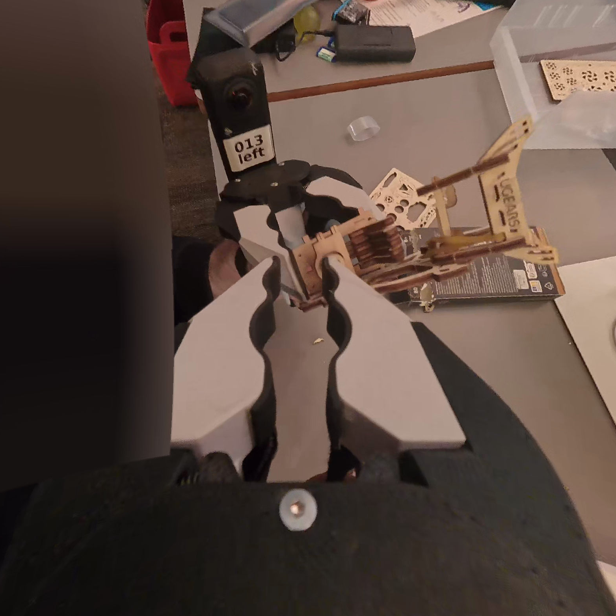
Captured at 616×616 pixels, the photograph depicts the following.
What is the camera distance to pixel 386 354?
8.5 cm

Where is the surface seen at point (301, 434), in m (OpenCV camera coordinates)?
(-0.008, 0.136, 0.351)

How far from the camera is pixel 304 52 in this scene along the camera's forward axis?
51.4 cm

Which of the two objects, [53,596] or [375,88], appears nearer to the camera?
[53,596]

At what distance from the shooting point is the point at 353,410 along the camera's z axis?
0.232 ft

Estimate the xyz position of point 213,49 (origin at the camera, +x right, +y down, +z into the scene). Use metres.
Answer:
(-0.159, -0.432, 0.503)

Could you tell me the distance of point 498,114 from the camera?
1.601 ft

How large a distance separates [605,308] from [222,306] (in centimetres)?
49.0

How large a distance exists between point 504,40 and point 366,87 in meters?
0.211

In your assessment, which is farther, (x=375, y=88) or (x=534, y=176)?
(x=375, y=88)

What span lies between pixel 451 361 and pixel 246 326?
2.19 inches

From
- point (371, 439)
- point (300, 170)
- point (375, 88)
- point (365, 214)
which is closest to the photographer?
point (371, 439)

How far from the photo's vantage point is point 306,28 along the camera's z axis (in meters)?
0.498

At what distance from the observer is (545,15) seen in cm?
46.0

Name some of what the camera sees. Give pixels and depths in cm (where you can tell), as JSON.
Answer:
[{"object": "punched wooden sheet", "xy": [402, 198], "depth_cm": 43.6}, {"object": "model", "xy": [374, 251], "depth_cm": 16.0}, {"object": "clear bin", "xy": [599, 55]}, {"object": "grey table", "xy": [497, 382]}, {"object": "black box", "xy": [497, 280], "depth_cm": 38.0}]

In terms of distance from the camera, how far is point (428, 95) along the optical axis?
49.6 cm

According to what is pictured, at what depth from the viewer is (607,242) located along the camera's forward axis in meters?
0.427

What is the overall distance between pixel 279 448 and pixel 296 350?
0.105 m
